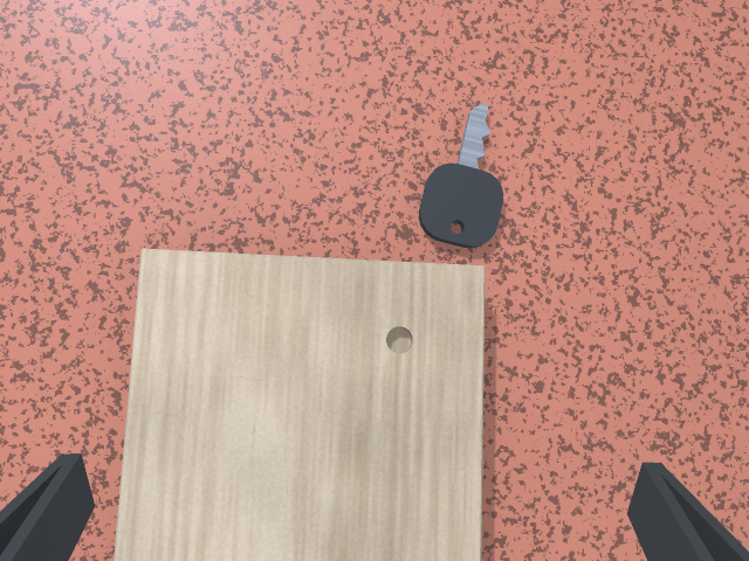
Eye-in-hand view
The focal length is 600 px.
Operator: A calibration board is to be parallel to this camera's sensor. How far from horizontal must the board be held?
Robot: 9°
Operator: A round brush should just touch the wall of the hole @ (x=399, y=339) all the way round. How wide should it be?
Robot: 0.7 centimetres
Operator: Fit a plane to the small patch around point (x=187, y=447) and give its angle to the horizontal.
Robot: 0°
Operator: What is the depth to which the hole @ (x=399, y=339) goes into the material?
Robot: 0.3 centimetres
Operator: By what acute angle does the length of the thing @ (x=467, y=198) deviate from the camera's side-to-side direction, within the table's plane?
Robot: 76°
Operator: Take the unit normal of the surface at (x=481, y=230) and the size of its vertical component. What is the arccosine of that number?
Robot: 0°
